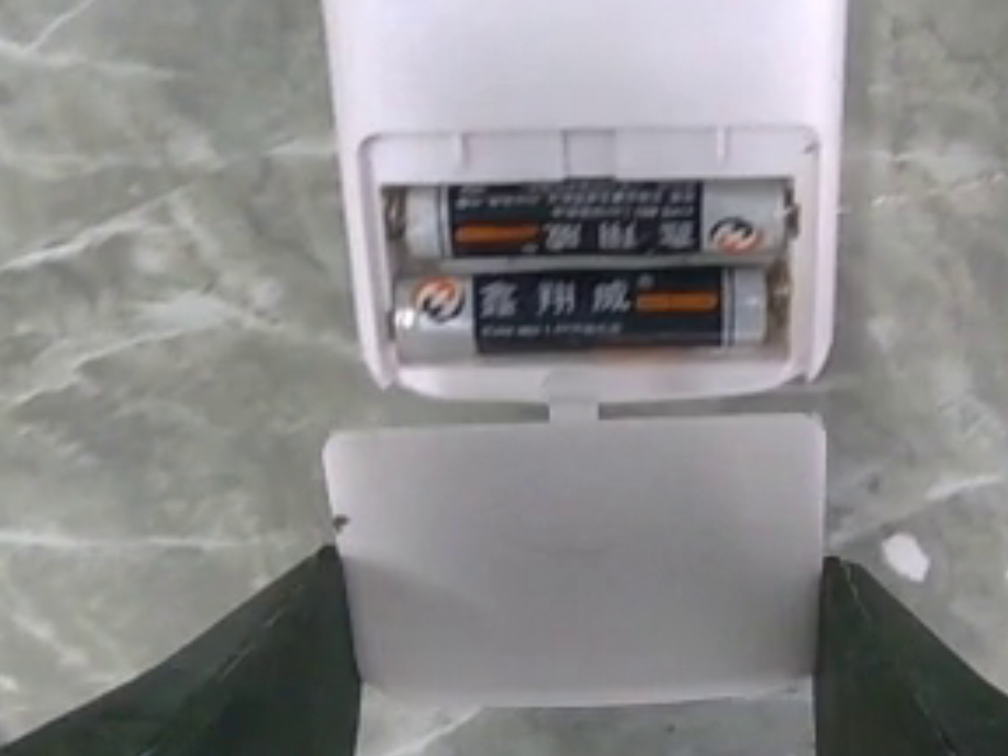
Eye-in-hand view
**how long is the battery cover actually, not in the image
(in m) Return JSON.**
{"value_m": 0.049}

